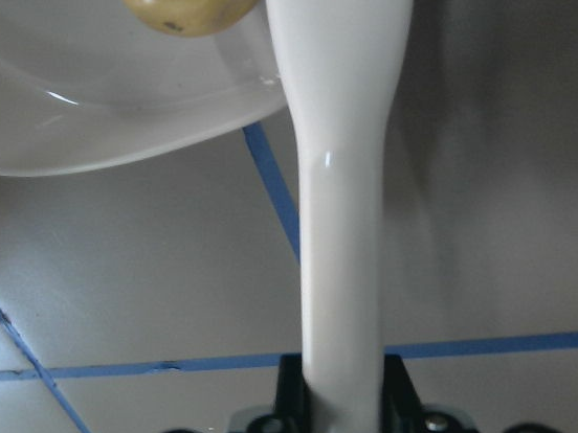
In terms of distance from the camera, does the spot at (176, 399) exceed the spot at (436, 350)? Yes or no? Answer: yes
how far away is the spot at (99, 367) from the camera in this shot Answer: ~13.1 in
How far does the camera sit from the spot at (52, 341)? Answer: ~13.2 in
